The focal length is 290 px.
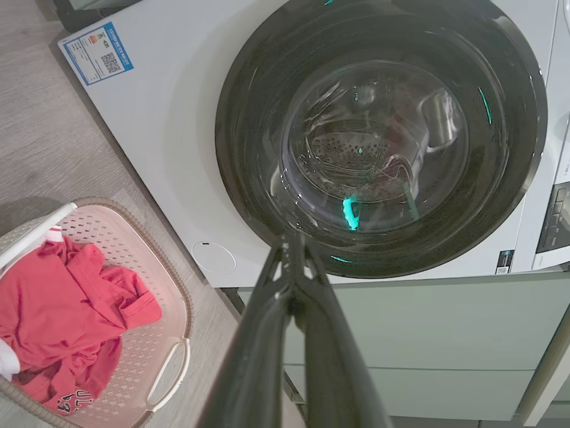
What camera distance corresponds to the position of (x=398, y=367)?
0.915 meters

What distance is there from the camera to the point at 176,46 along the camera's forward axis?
1.405 feet

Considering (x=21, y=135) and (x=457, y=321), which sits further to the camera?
(x=457, y=321)

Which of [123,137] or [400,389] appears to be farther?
[400,389]

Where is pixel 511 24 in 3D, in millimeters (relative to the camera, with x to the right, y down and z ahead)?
(254, -213, 295)

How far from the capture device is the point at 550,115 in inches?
14.13

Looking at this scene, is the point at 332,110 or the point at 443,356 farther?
the point at 443,356

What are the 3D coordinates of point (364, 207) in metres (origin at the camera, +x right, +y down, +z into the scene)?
(0.153, -0.012, 0.549)

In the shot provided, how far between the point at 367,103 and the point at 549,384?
101.4 centimetres

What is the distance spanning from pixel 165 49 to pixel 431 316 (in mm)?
795

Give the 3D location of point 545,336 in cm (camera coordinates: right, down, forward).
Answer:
(65.4, 31.0, 68.0)

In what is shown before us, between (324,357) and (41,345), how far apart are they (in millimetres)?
473

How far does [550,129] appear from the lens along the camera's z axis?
1.211 ft

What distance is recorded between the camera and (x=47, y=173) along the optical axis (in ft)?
1.559

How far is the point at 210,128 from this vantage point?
0.496 metres

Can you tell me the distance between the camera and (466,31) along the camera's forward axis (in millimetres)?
314

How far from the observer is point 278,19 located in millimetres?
352

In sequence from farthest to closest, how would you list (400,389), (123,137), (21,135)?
(400,389) > (123,137) > (21,135)

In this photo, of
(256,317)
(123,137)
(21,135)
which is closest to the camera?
(256,317)

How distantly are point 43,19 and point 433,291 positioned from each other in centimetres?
92.6

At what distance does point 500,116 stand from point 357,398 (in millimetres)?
447

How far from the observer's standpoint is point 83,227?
43.7 centimetres

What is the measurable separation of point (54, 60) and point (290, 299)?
64.9cm
